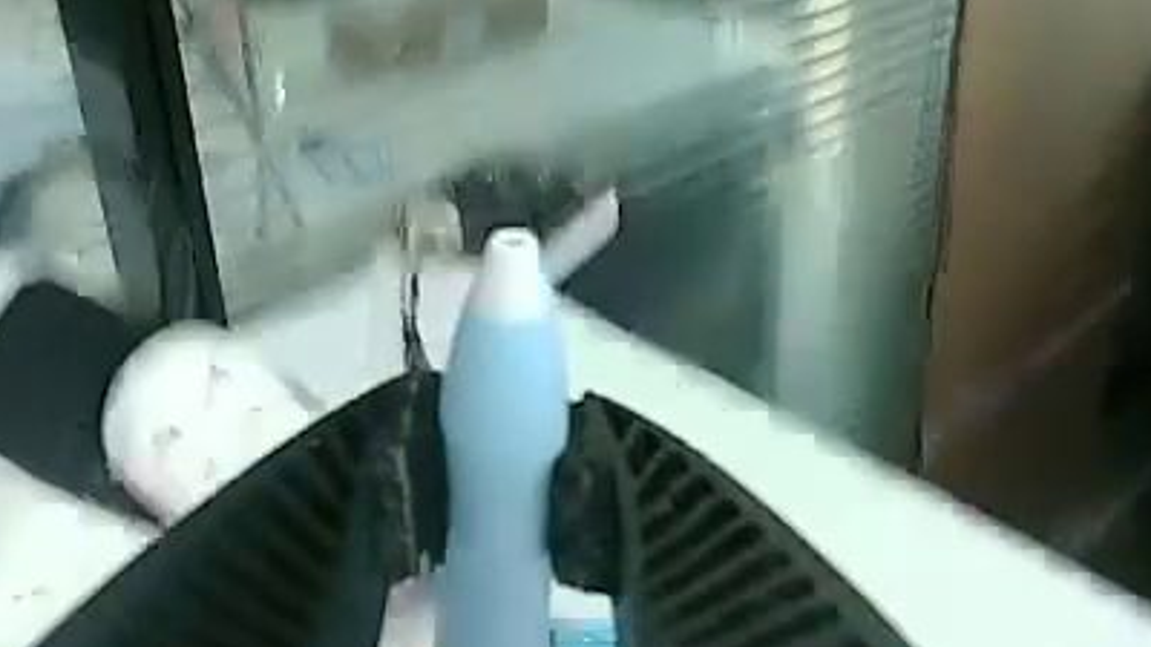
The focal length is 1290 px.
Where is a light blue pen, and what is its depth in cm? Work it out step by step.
Pixel: (487, 544)
Opposite edges: (440, 570), (549, 574)
Apparent span = √((549 − 440)² + (574 − 570)²) = 109 px
Physical span ≈ 1.1 cm
Distance from the camera = focal length × physical span ÷ apparent span = 1290 × 1.1 ÷ 109 = 13.0 cm
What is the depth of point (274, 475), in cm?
11.5
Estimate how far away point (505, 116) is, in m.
0.997
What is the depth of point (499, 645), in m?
0.136
